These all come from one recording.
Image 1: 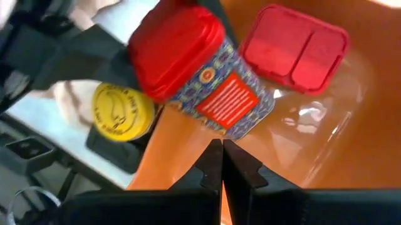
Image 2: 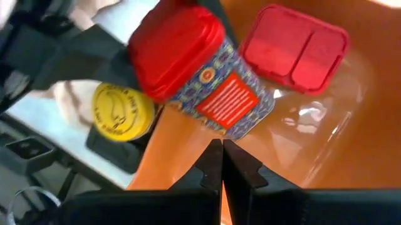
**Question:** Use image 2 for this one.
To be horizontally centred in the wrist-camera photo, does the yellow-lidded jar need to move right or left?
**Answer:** right

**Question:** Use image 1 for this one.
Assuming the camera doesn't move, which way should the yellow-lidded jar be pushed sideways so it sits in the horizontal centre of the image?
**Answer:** right

